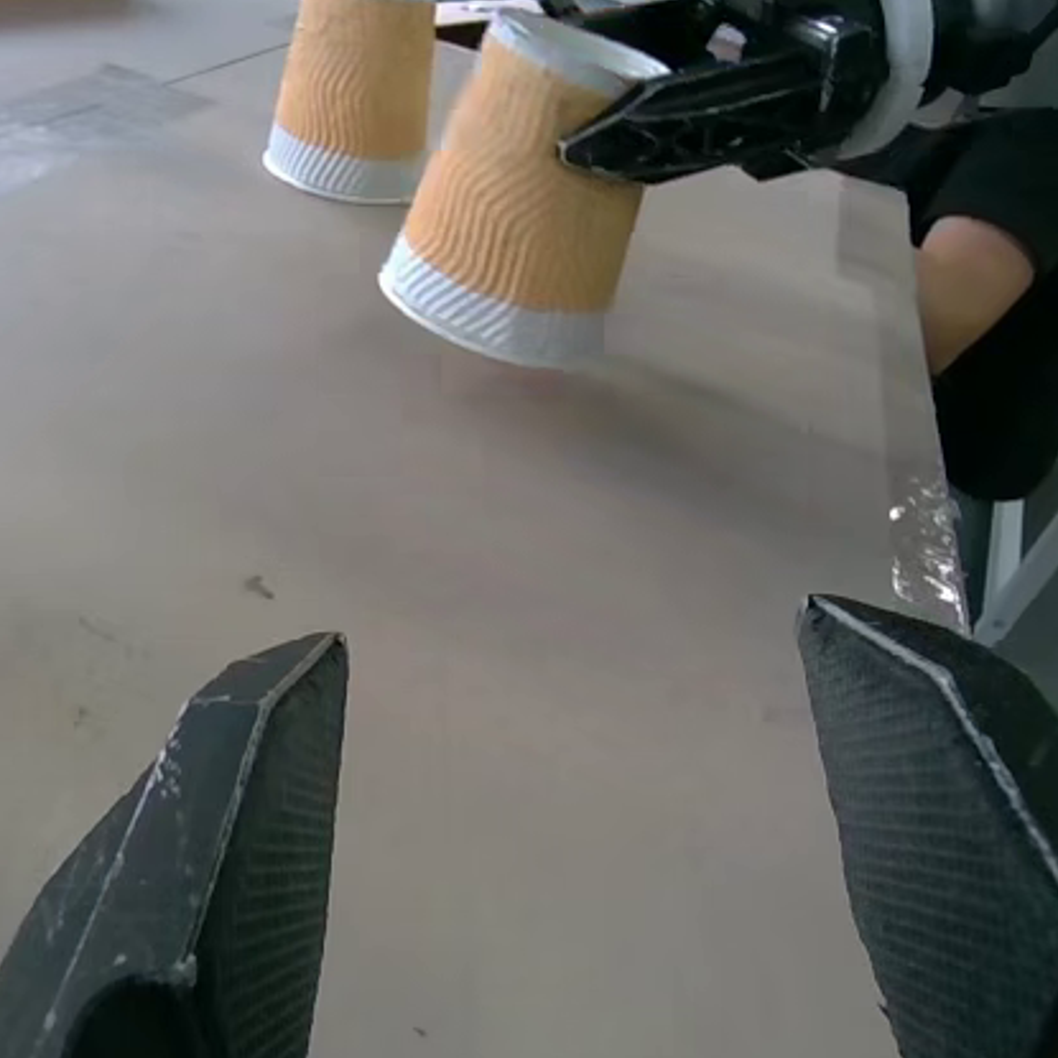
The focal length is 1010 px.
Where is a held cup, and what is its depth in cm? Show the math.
Position in the image: (518, 205)
Edges: (473, 351), (599, 36)
Apparent size = sqrt((599 - 473)^2 + (351 - 36)^2) = 339 px
Real size: about 9.2 cm
Depth = focal length * real size / apparent size = 1010 * 9.2 / 339 = 27.4 cm
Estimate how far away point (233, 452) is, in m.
0.268
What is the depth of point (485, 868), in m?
0.187
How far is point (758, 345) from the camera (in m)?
0.406
